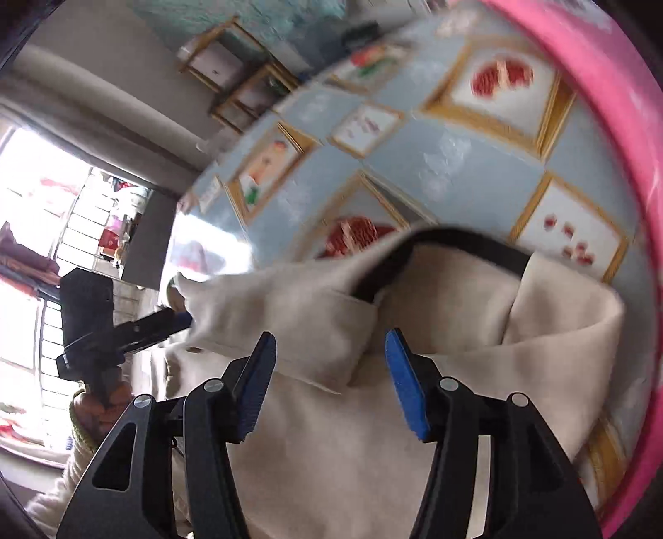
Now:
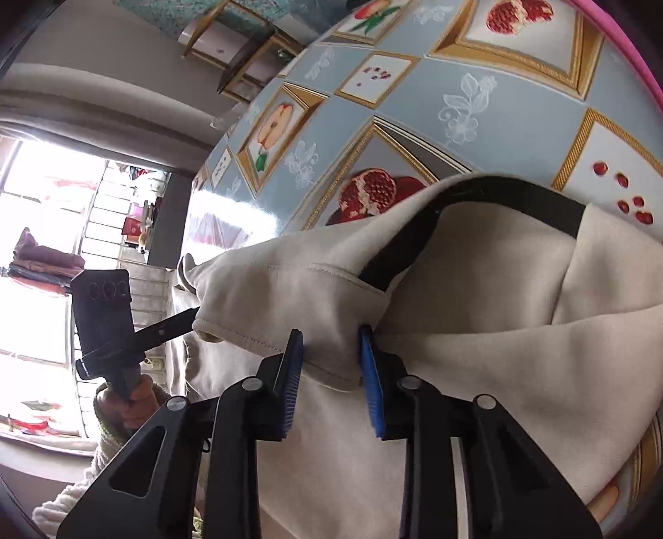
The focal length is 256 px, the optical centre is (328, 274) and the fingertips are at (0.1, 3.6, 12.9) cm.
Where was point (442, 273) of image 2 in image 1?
[412, 305]
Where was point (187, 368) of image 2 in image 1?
[168, 386]
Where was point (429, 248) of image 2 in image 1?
[405, 275]
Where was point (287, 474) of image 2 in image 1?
[272, 483]
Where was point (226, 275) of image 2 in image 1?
[222, 295]
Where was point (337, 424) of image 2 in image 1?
[323, 432]
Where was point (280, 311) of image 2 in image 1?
[275, 327]
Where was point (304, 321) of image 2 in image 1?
[299, 335]
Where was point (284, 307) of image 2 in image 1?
[280, 323]
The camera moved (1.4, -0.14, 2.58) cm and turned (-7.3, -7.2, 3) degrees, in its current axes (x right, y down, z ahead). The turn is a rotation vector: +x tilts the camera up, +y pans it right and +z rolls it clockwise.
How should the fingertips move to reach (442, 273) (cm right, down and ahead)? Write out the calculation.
Same point in image 1: (412, 305)
Lens distortion: small
With the camera's turn undone = (412, 305) rotated by (7.3, 7.2, -3) degrees = (449, 267)
Parallax in x = 449 - 442 = 7 px, too small to triangulate
Estimated depth ≈ 11.2 cm
Right of the camera ≈ 5.3 cm
Down from the camera ≈ 0.0 cm
From the fingertips = (right, down, depth) - fingertips = (5.3, 0.0, 11.2) - (0.1, 3.6, 12.9) = (5.2, -3.6, -1.7) cm
Would closing now pinch that exact spot? no
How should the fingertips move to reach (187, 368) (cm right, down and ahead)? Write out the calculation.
Same point in image 1: (168, 386)
Lens distortion: too large to triangulate
Estimated depth ≈ 27.7 cm
Right of the camera ≈ -18.2 cm
Down from the camera ≈ 12.2 cm
From the fingertips = (right, down, depth) - fingertips = (-18.2, 12.2, 27.7) - (0.1, 3.6, 12.9) = (-18.3, 8.6, 14.8) cm
Would closing now pinch that exact spot? no
